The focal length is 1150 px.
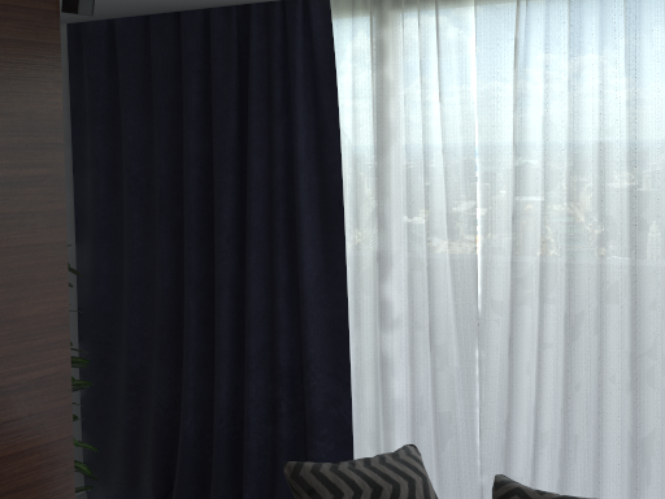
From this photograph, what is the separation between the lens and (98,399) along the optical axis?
592cm

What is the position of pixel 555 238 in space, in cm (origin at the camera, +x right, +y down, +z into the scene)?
(91, -5, 474)

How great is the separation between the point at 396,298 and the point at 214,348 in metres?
0.96

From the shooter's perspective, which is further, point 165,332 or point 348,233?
point 165,332

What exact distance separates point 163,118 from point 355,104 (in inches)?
40.4

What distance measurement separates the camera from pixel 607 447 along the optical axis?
4672mm

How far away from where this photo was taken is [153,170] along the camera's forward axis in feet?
18.5

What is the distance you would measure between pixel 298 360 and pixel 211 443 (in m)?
0.68

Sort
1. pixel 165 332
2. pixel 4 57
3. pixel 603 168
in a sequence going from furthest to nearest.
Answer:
pixel 165 332, pixel 603 168, pixel 4 57

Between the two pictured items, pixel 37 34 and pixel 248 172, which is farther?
pixel 248 172

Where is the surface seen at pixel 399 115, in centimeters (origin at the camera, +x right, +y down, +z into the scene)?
(29, -59, 506)

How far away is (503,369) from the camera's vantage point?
16.1ft

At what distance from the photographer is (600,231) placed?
4.60 metres

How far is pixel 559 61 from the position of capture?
4676 millimetres

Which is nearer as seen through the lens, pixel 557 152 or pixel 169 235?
pixel 557 152

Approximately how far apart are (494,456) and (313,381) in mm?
871

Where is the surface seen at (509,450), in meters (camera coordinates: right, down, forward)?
(0.73, 0.83, 4.84)

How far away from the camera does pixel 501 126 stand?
15.7 feet

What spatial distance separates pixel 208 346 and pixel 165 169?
35.0 inches

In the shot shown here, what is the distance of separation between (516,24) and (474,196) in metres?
0.73

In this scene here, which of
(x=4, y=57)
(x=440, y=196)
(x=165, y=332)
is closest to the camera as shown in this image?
(x=4, y=57)

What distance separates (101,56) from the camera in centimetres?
570

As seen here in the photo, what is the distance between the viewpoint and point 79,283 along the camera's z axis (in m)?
5.91
